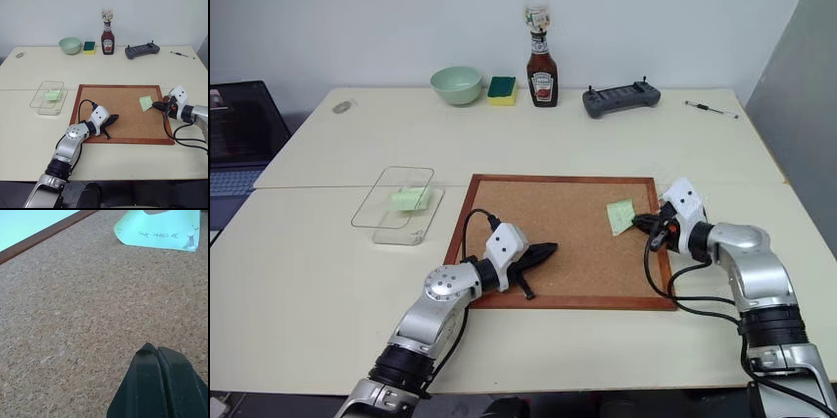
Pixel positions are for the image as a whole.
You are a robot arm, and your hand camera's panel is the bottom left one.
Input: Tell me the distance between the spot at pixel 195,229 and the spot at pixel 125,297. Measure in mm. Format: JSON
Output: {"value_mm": 101}
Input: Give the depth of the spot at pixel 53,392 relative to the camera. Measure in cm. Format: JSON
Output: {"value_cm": 11.1}
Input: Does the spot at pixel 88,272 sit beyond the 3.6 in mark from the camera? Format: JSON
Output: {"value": true}
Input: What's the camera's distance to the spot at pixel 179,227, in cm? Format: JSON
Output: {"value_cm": 21.2}
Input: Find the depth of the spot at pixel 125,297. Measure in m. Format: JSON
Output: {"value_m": 0.155}
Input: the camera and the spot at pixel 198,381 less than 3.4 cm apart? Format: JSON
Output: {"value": false}
